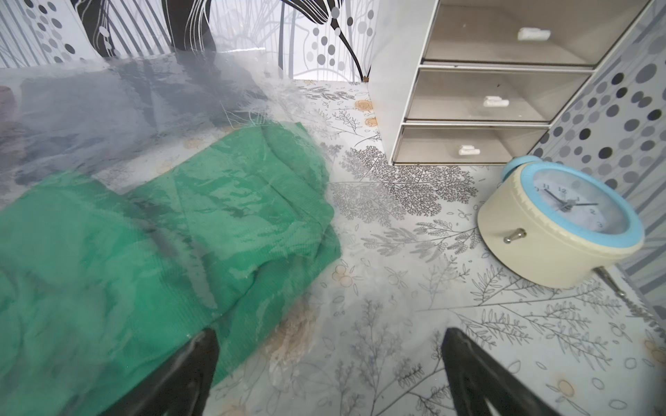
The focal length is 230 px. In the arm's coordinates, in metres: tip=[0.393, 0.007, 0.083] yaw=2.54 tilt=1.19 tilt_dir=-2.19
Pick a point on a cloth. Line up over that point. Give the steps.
Cloth: pixel (172, 259)
Where the gripper would land: (325, 372)
Error right in the image ≈ -0.105 m
Error up in the image ≈ 0.054 m
Image right, in the arm's axes = (cos(yaw), sin(yaw)) = (cos(2.54), sin(2.54)) = (-0.824, 0.566)
Image up, in the arm's axes = (-sin(yaw), cos(yaw)) = (-0.566, -0.824)
Move = error right × image right + error up × image up = -0.105 × (-0.824, 0.566) + 0.054 × (-0.566, -0.824) = (0.056, -0.104) m
Goal = tip + move = (0.393, 0.007) + (0.056, -0.104) = (0.449, -0.097) m
Distance to move = √(0.056² + (-0.104)²) = 0.118 m
Lined up already (within 0.02 m)? 0.118 ≥ 0.02, so no
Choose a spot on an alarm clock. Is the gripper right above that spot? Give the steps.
Alarm clock: pixel (558, 227)
Where the gripper would land: (325, 372)
Error right in the image ≈ 0.150 m
Error up in the image ≈ 0.069 m
Image right, in the arm's axes = (cos(yaw), sin(yaw)) = (cos(2.54), sin(2.54)) = (-0.824, 0.566)
Image up, in the arm's axes = (-sin(yaw), cos(yaw)) = (-0.566, -0.824)
Move = error right × image right + error up × image up = 0.150 × (-0.824, 0.566) + 0.069 × (-0.566, -0.824) = (-0.163, 0.028) m
Goal = tip + move = (0.393, 0.007) + (-0.163, 0.028) = (0.230, 0.035) m
Distance to move = √((-0.163)² + 0.028²) = 0.165 m
Lined up (within 0.02 m)? 0.165 ≥ 0.02, so no
